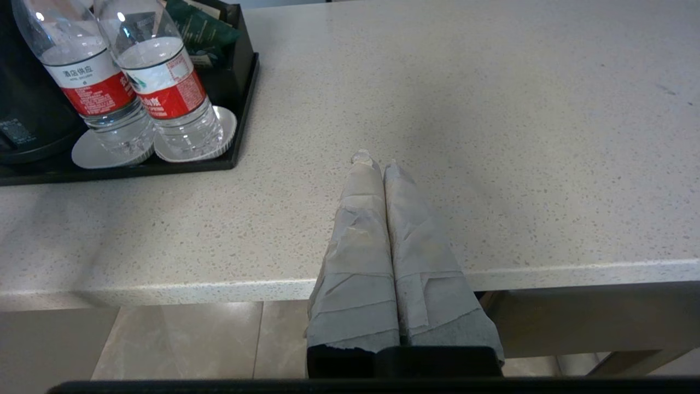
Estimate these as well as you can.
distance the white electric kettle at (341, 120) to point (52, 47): no white electric kettle visible
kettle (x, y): (22, 120)
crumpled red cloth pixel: no crumpled red cloth in view
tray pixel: (164, 167)
